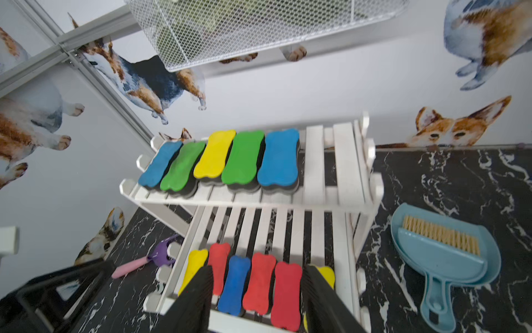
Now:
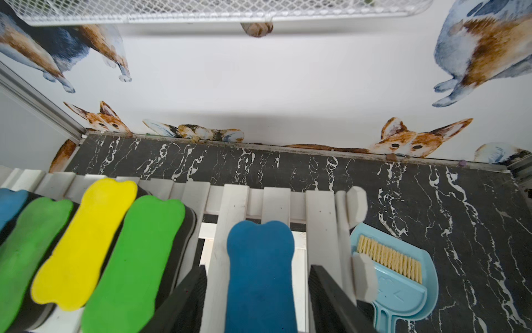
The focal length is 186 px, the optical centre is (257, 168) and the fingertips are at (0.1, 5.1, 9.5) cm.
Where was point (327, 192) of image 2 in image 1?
[345, 124]
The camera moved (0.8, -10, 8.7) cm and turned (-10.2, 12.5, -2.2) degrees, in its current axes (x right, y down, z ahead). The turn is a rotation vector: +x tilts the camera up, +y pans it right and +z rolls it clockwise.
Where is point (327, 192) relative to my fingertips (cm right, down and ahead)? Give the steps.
Match in image 1: (345, 124)
Lens distortion: small
With the camera's turn undone = (345, 124) rotated by (10.2, -12.5, 2.2) degrees = (305, 95)
Shift in y = 95 − 192 = -97 px
Pixels from centre = 95 − 168 = -73 px
Depth = (focal length × move down − pixels from centre × move ahead) ÷ shift = (186 × (-10) − (-73) × 8.7) ÷ (-97) = (-1860 − (-635.1)) ÷ (-97) = -1224.9 ÷ (-97) = 12.6 cm
Right of the camera = (x − centre x) × depth ÷ focal length = (327 − 257) × 12.6 ÷ 186 = 4.7 cm
Down from the camera = (y − centre y) × depth ÷ focal length = (192 − 168) × 12.6 ÷ 186 = 1.6 cm
Offset = (right, down, depth) − fingertips = (4.7, 1.6, 12.6) − (0.1, 5.1, 9.5) = (4.6, -3.5, 3.1) cm
Between the fingers? no
